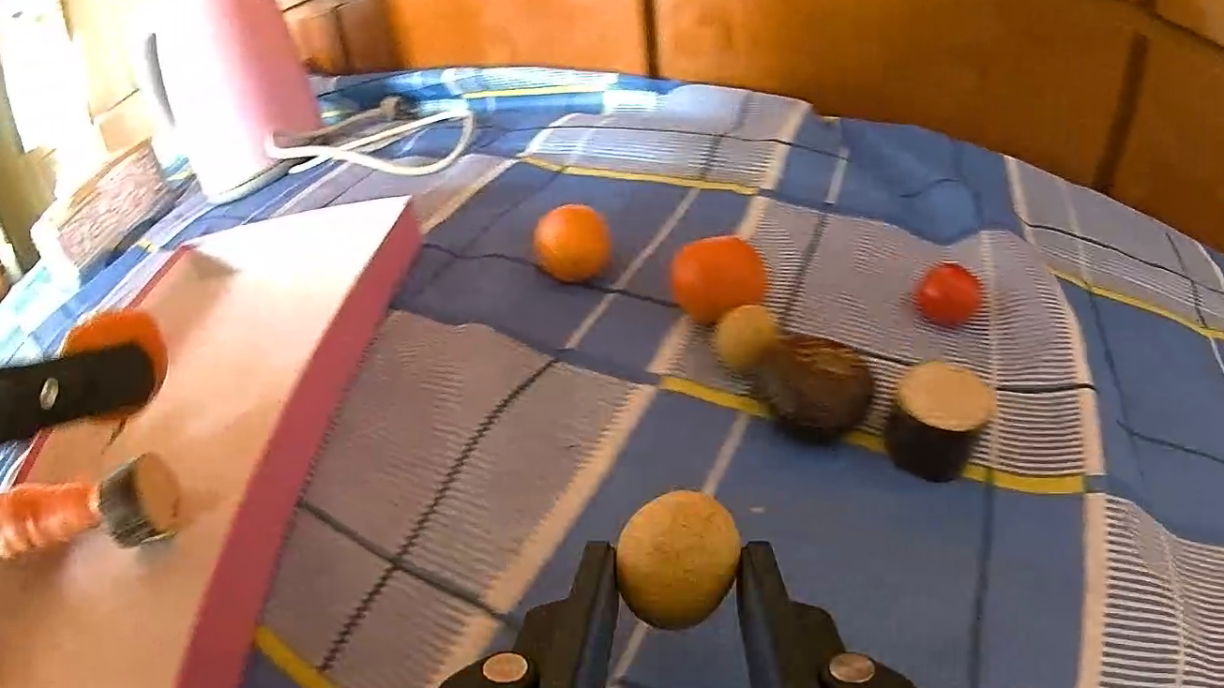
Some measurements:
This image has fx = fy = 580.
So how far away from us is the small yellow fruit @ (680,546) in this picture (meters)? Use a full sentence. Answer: The distance from the camera to the small yellow fruit @ (680,546) is 0.108 m.
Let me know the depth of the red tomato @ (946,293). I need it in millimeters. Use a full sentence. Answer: Looking through the camera, the red tomato @ (946,293) is about 230 mm away.
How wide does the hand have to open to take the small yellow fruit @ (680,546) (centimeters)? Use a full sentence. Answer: The real width of the small yellow fruit @ (680,546) is roughly 2.4 cm.
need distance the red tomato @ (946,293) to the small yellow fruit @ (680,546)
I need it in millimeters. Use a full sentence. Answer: Taking depth into account, the red tomato @ (946,293) and the small yellow fruit @ (680,546) are 185 mm apart.
